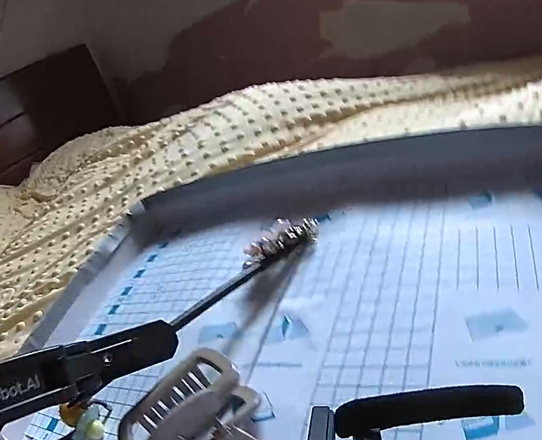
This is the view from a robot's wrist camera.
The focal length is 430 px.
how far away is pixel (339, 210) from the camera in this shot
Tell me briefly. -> Around 288 mm.
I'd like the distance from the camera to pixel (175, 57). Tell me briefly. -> I'd estimate 1321 mm.
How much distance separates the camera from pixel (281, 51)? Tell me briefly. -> Estimated at 1130 mm.
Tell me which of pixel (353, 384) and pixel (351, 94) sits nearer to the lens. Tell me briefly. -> That would be pixel (353, 384).
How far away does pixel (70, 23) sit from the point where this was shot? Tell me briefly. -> 1367 mm, roughly.
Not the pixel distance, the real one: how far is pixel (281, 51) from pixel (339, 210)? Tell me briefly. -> It's about 962 mm.
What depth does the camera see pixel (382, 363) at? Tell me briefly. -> It's 170 mm away.
